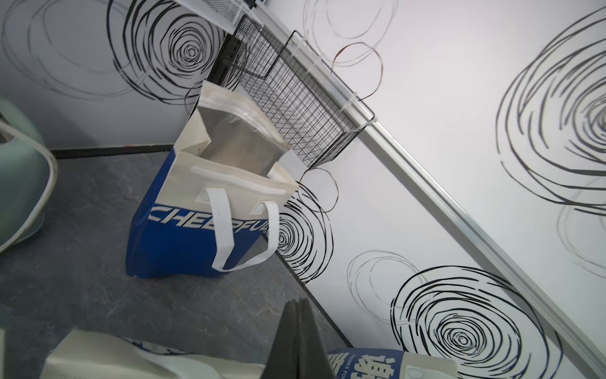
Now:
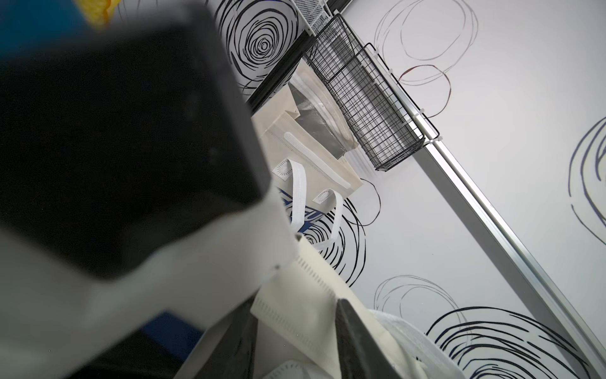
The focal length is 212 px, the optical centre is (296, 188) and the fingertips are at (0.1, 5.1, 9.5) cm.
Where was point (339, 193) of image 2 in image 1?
[273, 202]
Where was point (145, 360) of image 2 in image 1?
out of view
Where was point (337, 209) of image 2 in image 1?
[271, 219]
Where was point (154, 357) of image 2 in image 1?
out of view
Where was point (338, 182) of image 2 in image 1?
[269, 192]
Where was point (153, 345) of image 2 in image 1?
out of view
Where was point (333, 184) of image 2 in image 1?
[265, 196]
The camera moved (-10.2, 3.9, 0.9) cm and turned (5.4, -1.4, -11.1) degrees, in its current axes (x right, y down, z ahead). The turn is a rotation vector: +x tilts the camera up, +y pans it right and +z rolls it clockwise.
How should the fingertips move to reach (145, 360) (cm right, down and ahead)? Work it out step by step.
In image 1: out of view, so can't triangulate
Depth ~ 7.7 cm
Right of the camera ~ -5.5 cm
Down from the camera ~ 5.9 cm
From the fingertips = (right, down, depth) - fingertips = (-5.5, 5.9, 7.7) - (0.1, 5.1, 9.5) = (-5.6, 0.8, -1.8) cm
Is that point where the fingertips would close? no
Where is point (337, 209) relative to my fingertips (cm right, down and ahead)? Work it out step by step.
In image 1: (271, 219)
Lens distortion: small
Without the rotation = (271, 219) rotated by (-5.4, 1.4, 11.1) degrees = (268, 234)
Parallax in x = 268 - 337 = -69 px
Pixels from centre = 268 - 296 = -28 px
Depth = (focal length * move right - pixels from centre * move ahead) / parallax = (212 * (-10.2) - (-28) * 0.9) / (-69) = (-2162.4 - (-25.2)) / (-69) = -2137.2 / (-69) = 31.0 cm
Right of the camera ~ 6.0 cm
Down from the camera ~ 2.8 cm
From the fingertips = (right, down, depth) - fingertips = (6.0, 2.8, 31.0) - (0.1, 5.1, 9.5) = (5.9, -2.3, 21.5) cm
Is that point where the fingertips would close? no
